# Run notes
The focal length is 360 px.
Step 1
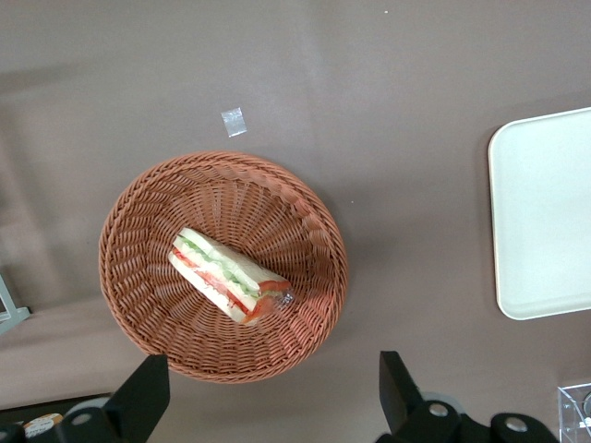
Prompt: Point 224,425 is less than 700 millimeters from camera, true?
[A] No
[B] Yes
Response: B

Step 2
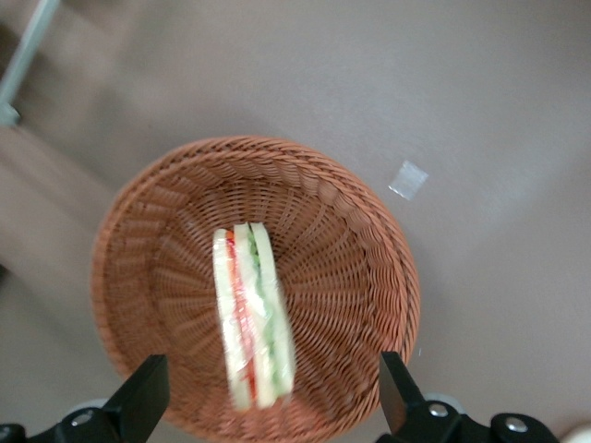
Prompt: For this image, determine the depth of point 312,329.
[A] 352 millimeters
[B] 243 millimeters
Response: A

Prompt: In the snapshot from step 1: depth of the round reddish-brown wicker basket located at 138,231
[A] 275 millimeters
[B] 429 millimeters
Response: B

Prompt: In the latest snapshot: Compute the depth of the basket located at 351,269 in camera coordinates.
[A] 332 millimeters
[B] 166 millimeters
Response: A

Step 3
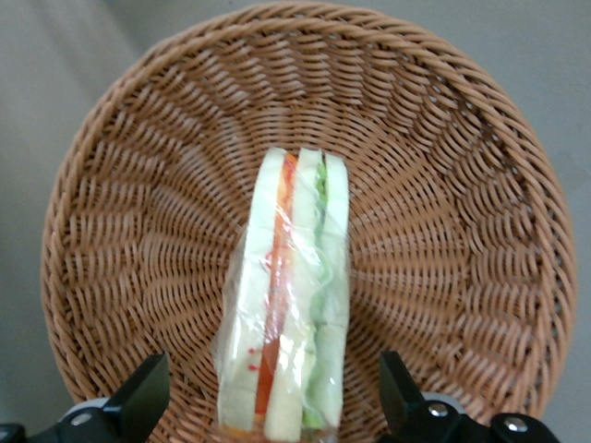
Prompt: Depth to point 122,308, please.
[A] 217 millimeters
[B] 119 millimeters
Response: A

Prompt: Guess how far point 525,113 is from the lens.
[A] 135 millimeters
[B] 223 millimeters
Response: B

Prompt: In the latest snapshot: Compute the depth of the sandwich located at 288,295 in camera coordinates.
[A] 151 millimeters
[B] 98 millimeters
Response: A

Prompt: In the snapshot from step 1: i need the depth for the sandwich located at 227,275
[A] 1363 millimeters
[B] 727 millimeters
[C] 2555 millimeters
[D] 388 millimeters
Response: D

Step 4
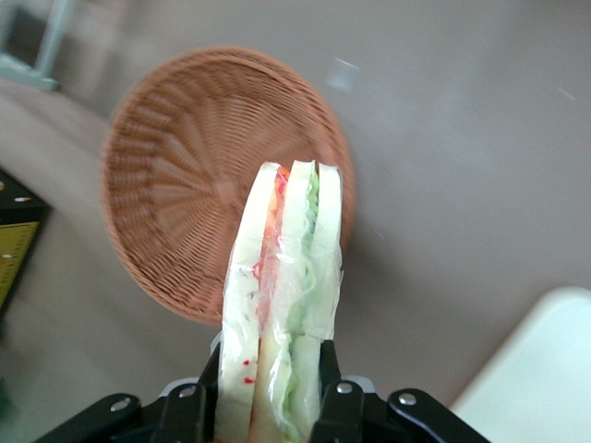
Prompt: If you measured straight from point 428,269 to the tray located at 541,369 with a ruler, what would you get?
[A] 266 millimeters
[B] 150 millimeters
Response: B

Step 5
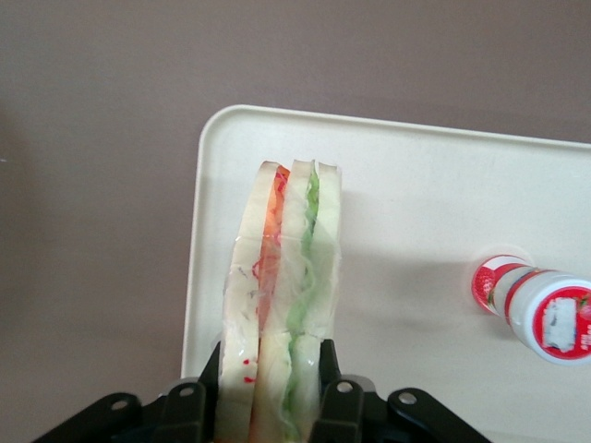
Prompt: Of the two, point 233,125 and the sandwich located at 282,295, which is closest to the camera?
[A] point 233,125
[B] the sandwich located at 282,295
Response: B

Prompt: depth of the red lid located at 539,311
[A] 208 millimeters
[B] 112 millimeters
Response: A

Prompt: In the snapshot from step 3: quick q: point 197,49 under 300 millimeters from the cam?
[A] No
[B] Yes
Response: B

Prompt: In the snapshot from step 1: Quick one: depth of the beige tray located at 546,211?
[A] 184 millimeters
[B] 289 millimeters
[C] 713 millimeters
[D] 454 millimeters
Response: D

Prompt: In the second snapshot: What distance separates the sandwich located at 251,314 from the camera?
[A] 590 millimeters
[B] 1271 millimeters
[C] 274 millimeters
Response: C

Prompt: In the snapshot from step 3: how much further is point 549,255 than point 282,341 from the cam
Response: 22 millimeters.

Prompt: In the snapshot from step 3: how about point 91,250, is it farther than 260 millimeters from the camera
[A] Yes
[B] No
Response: B

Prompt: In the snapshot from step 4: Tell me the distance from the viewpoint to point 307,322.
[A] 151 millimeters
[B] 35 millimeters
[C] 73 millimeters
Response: A

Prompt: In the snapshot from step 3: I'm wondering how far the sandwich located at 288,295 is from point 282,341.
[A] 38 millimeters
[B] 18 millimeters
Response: B

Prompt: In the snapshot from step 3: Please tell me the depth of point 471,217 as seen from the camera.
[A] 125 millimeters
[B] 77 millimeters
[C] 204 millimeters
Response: C

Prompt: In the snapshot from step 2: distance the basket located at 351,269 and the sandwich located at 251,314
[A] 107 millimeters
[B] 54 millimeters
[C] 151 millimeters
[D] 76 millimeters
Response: A

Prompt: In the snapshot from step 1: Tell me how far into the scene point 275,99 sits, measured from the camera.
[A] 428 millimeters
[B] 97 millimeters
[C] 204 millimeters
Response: A

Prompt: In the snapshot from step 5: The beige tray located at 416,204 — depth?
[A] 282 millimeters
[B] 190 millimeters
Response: A

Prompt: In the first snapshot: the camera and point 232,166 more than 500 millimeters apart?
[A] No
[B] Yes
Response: A

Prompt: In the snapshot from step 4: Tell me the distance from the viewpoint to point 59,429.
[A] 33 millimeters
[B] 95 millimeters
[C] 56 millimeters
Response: B

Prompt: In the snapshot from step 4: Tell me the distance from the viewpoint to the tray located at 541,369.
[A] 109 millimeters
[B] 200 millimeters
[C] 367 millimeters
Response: C

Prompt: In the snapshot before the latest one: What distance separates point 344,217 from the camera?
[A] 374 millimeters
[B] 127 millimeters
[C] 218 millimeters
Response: A

